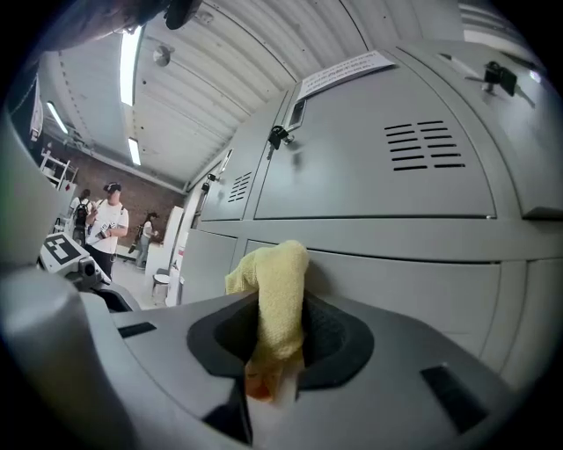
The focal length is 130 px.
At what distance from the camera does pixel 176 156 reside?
250.1 centimetres

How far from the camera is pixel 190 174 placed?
3.415 metres

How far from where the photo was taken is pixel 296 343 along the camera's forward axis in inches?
3.17

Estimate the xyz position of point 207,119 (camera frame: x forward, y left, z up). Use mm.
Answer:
(1532, 1137, 1576)

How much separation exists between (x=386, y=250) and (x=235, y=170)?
0.352 meters

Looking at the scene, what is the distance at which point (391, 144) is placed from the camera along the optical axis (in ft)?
0.312

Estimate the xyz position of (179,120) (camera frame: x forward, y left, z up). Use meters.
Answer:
(1.489, 1.654, 1.656)

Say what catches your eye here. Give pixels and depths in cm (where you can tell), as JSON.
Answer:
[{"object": "cloth", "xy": [277, 299], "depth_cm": 8.4}, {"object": "ceiling strip light", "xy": [131, 61]}]

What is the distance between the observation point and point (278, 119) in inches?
10.38

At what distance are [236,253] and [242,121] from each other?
2.114 m

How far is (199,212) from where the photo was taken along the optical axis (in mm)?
3441

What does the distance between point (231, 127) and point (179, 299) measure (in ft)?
7.428

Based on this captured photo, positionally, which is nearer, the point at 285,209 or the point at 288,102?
the point at 285,209

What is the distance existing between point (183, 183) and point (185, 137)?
2607mm

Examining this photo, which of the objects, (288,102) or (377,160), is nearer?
(377,160)

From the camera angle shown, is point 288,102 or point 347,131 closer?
point 347,131

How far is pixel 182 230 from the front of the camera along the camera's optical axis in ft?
10.621

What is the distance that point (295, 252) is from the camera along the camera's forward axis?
105mm
